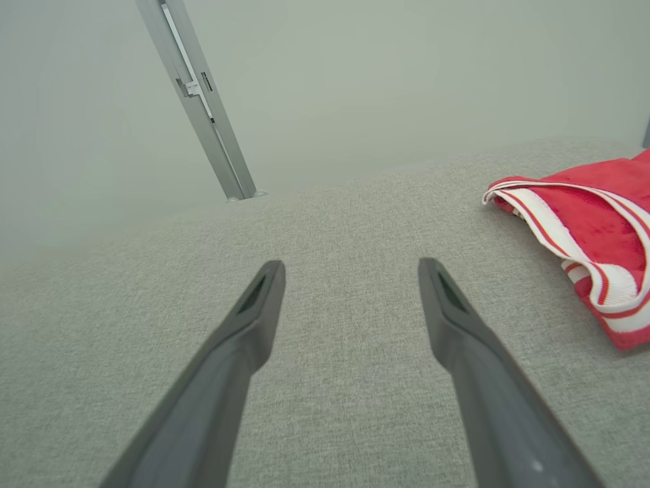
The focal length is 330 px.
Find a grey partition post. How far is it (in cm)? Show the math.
Location: (217, 150)
Endpoints: (182, 103), (217, 88)
Span in the image = √((217 - 182)² + (103 - 88)²) = 38 px
Physical span ≈ 7.8 cm
Distance from the camera = focal length × physical span / span in the image = 330 × 7.8 / 38 = 67.7 cm
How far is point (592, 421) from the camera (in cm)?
14.9
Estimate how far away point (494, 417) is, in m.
0.063
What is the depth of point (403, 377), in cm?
18.4
